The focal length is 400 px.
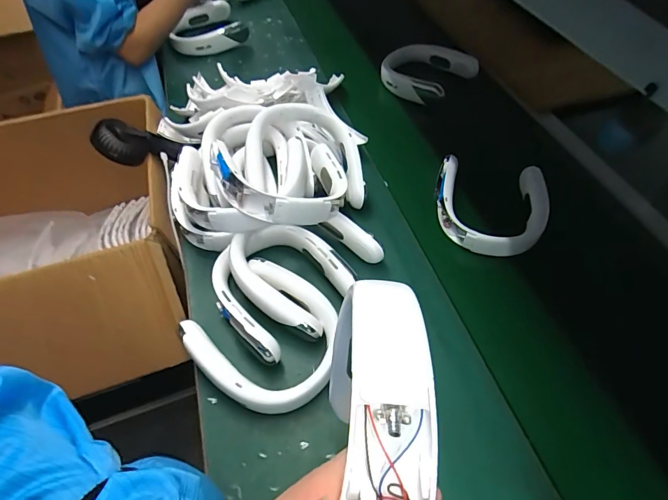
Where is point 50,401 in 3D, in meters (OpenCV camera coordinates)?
(-0.221, 0.118, 0.310)

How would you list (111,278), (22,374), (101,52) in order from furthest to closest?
(101,52) > (111,278) > (22,374)

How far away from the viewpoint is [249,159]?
778 mm

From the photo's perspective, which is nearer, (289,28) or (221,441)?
(221,441)

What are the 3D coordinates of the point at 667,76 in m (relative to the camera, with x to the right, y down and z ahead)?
(0.199, -0.104, 0.238)

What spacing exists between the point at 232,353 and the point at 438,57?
872 mm

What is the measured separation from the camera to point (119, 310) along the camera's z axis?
1.976ft

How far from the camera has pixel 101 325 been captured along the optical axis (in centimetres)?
59.6

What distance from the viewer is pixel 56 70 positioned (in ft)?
3.175

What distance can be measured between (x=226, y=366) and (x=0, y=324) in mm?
329

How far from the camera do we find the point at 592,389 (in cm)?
67.3

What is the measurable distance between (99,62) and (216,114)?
1.344 feet

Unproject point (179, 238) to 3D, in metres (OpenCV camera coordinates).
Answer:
(-0.266, -0.020, 0.688)

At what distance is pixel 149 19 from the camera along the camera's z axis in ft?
3.439

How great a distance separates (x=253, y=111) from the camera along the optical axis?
2.474ft

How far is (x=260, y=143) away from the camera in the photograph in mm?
762

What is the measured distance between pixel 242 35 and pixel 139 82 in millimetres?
312

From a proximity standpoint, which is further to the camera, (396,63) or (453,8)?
(453,8)

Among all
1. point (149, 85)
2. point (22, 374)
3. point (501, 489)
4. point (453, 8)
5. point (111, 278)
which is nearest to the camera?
point (22, 374)

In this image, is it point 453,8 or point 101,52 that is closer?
point 101,52

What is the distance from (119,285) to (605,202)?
2.704 ft

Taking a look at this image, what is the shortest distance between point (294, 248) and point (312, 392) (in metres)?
0.251

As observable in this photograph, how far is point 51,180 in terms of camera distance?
99.0cm
